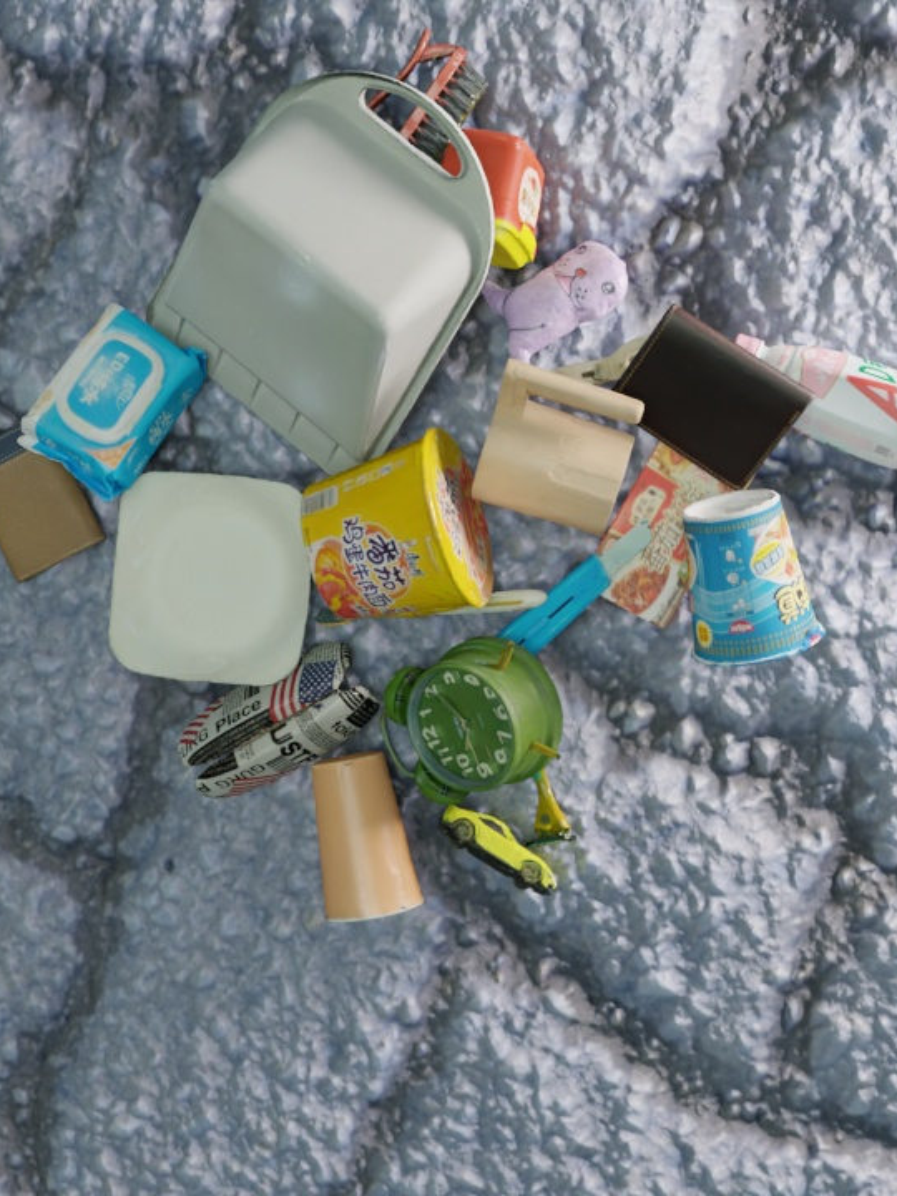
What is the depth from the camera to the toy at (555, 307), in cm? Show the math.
Edges: (497, 314), (622, 259)
Real size across the line of sight ~ 10.3 cm
Apparent size = sqrt((622 - 497)**2 + (314 - 259)**2) = 137 px
Focal length ~ 1520 px
Distance = focal length * real size / apparent size = 1520 * 10.3 / 137 = 114.3 cm
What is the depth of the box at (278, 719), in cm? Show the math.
Edges: (195, 787), (369, 691)
Real size across the line of sight ~ 15.7 cm
Apparent size = sqrt((369 - 195)**2 + (787 - 691)**2) = 199 px
Distance = focal length * real size / apparent size = 1520 * 15.7 / 199 = 119.9 cm
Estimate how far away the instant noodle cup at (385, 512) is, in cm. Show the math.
Edges: (301, 524), (487, 524)
Real size across the line of sight ~ 13.9 cm
Apparent size = 487 - 301 = 186 px
Distance = focal length * real size / apparent size = 1520 * 13.9 / 186 = 113.6 cm
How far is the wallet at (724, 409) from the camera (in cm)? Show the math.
Edges: (637, 350), (776, 447)
Real size across the line of sight ~ 12.2 cm
Apparent size = sqrt((776 - 637)**2 + (447 - 350)**2) = 169 px
Distance = focal length * real size / apparent size = 1520 * 12.2 / 169 = 109.7 cm
